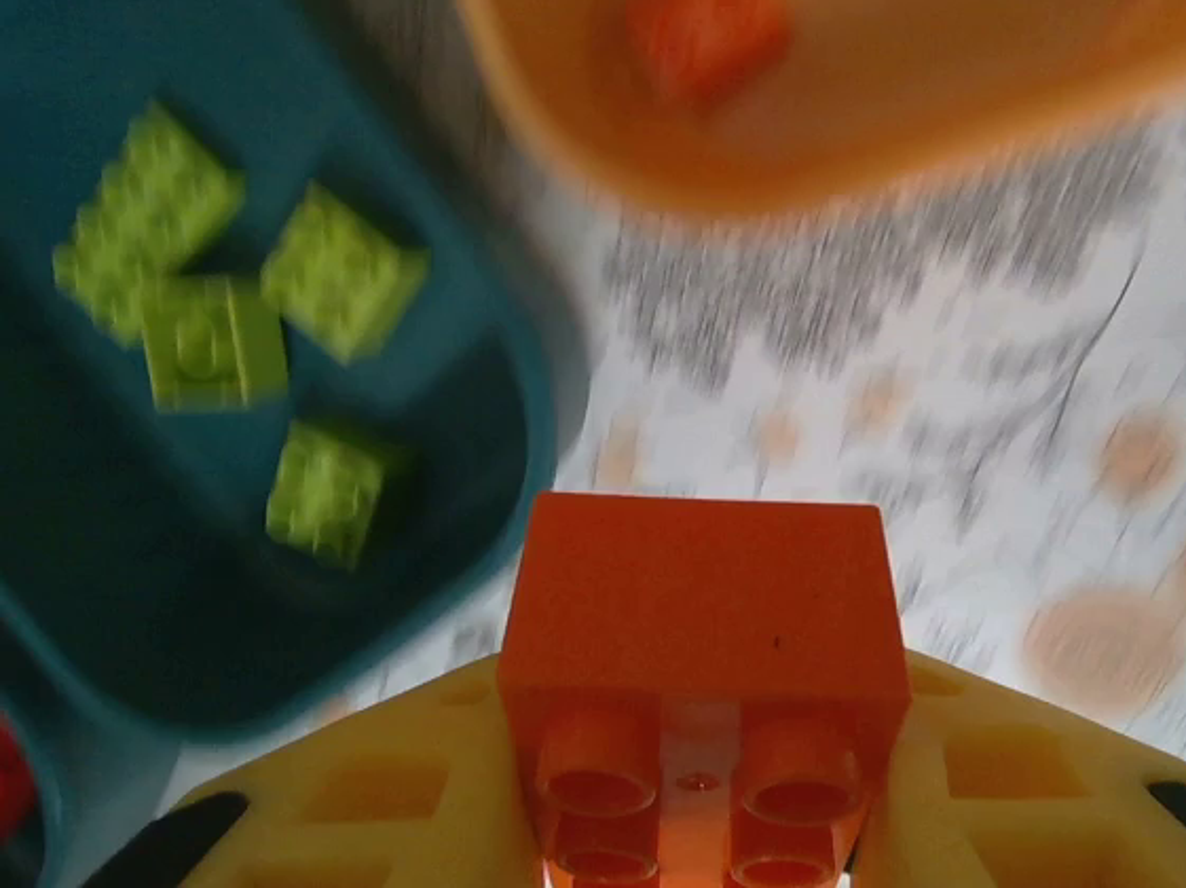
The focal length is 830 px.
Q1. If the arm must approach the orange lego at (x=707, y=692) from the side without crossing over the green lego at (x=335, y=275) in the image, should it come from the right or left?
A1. Right.

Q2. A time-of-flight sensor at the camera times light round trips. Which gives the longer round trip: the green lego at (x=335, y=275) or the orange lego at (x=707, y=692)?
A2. The green lego.

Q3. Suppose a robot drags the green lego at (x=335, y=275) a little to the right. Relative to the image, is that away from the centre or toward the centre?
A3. Toward the centre.

